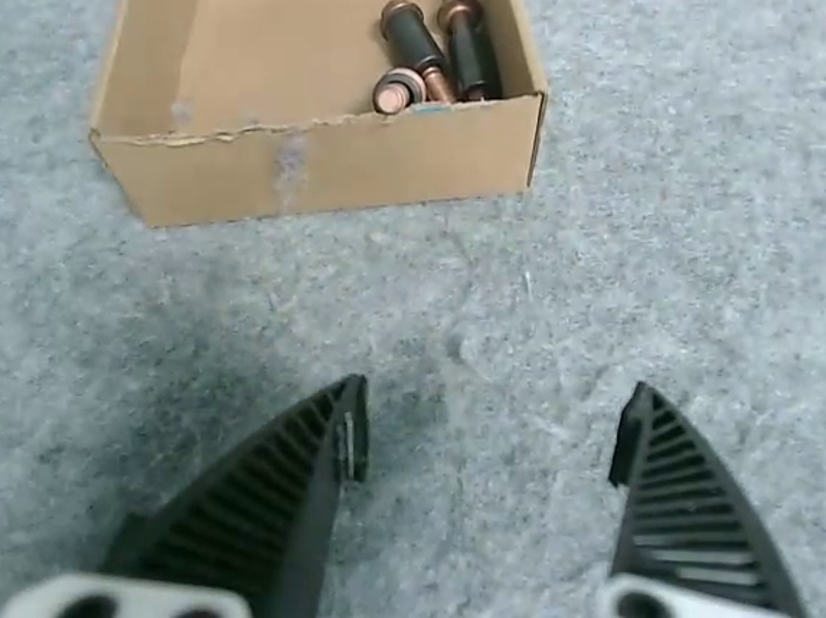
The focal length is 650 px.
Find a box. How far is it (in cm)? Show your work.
Position in the image: (313, 166)
Edges: (101, 77), (545, 77)
Apparent size = 545 - 101 = 444 px
True size ≈ 15.0 cm
Distance from the camera = focal length * true size / apparent size = 650 * 15.0 / 444 = 22.0 cm
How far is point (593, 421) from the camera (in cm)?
20.2
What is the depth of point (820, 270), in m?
0.23
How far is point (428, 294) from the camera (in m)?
0.23
